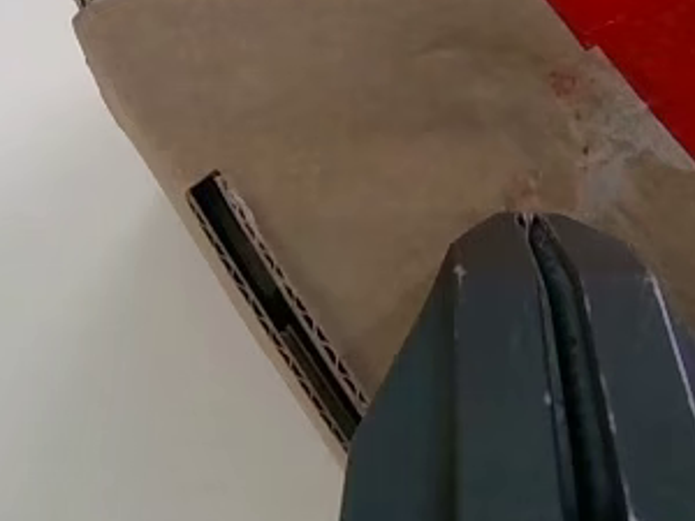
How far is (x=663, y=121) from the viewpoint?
105 mm

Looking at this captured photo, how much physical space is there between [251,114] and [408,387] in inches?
1.93

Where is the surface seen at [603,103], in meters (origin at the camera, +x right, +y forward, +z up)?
(0.031, 0.106, 0.019)

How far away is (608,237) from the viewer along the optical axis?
0.093 m

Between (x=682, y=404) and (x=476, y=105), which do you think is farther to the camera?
(x=476, y=105)

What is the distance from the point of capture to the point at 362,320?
0.101 metres

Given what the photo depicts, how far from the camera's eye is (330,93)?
4.23 inches

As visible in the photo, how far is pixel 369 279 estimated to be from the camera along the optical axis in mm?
102

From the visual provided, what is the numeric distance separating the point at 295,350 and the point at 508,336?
0.039m

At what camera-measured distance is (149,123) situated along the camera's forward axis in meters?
0.109

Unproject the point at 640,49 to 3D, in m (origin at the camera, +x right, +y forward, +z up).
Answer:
(0.036, 0.108, 0.026)

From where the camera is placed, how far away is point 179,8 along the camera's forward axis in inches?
4.42

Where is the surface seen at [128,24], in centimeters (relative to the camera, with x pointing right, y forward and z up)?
(-2.6, 11.2, 2.9)

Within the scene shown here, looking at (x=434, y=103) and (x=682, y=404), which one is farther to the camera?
(x=434, y=103)

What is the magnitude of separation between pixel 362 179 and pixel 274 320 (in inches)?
0.73

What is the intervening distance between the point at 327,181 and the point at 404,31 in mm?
21

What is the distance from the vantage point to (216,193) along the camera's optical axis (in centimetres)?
10.7

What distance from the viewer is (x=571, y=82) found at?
0.107 metres

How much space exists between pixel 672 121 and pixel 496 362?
0.053m

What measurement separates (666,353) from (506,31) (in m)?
0.055

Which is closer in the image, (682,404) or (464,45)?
(682,404)
